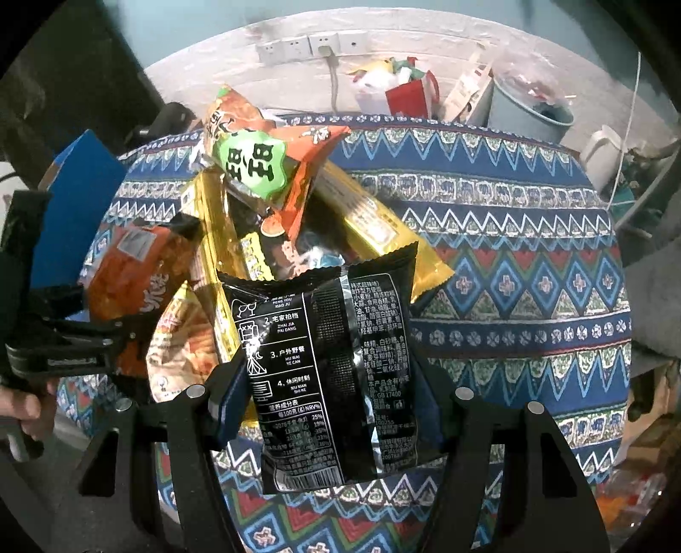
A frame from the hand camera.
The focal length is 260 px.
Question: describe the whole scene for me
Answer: A pile of shiny packaged snacks sits on a table covered with a blue geometric-patterned cloth. Black gripper parts show at the bottom, and a hand is holding a black device at the left. Behind the table there's a pale wall with power sockets, plus a bucket and other clutter.

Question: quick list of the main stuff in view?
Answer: Snack packets, patterned tablecloth, blue box-like object, wall sockets, bucket, grippers

Question: If I'm looking through this camera, how far away is the spot at x=464, y=169 (centimeters)? A rough figure will do. Return JSON.
Answer: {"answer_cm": 20}

Question: What's farther from the viewpoint: the spot at x=254, y=149 or the spot at x=330, y=292? Return JSON.
Answer: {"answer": "spot at x=254, y=149"}

Question: I need to know which is nearer the camera, the spot at x=346, y=254 or the orange-and-green puffed-snack bag at x=260, y=166. Return JSON.
Answer: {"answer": "orange-and-green puffed-snack bag at x=260, y=166"}

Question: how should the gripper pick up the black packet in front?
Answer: Close gently on the sides of the packet and lift slowly so the contents don't get crushed and the wrapper doesn't tear.

Question: Can you tell how far the spot at x=228, y=292 is from the camera (centimeters)? A rough figure will do. Return JSON.
Answer: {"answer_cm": 10}

